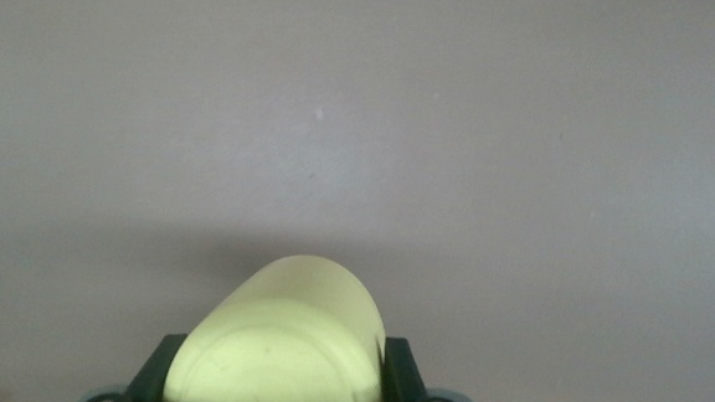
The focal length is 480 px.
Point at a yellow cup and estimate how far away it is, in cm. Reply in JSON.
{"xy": [272, 392], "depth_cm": 11.9}
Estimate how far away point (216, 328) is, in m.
0.12
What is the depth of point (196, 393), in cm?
12.0
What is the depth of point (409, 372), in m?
0.13
